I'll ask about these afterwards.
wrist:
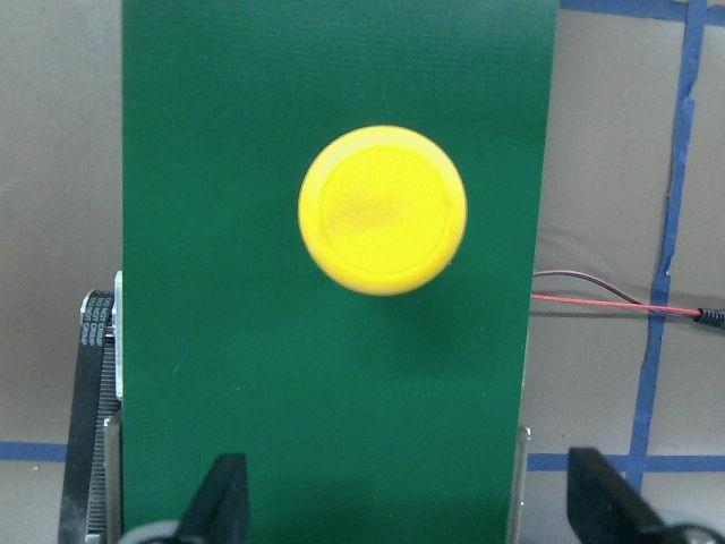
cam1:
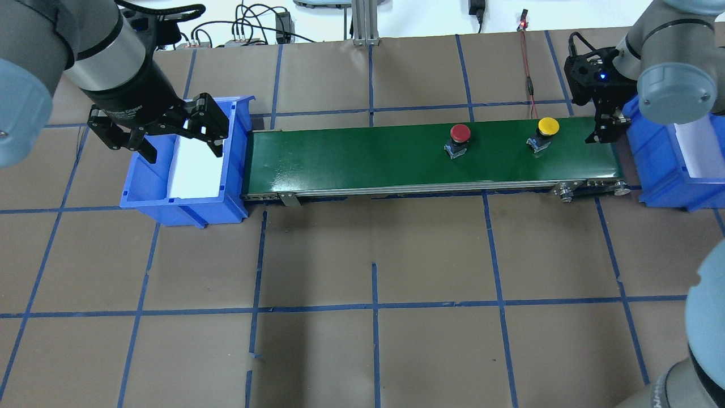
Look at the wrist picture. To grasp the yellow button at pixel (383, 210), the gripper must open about 4.9 centimeters.
